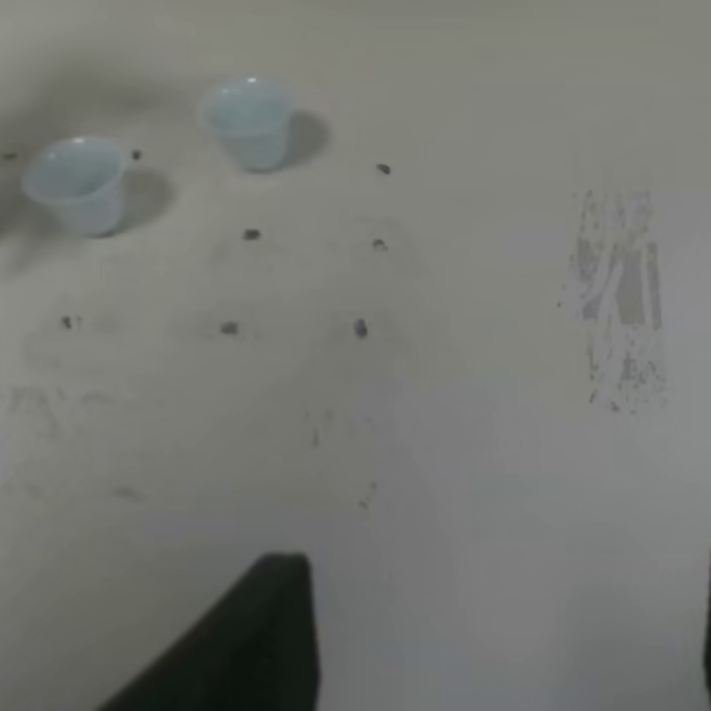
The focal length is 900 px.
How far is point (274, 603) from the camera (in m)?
0.101
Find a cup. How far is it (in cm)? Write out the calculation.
Location: (245, 111)
Opposite edges: (223, 85), (285, 154)
Size in pixels = sqrt((285 - 223)^2 + (154 - 85)^2) = 93 px
True size ≈ 5.7 cm
Distance from the camera = focal length * true size / size in pixels = 900 * 5.7 / 93 = 55.2 cm
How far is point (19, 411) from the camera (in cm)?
44.7
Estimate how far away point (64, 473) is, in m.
0.422
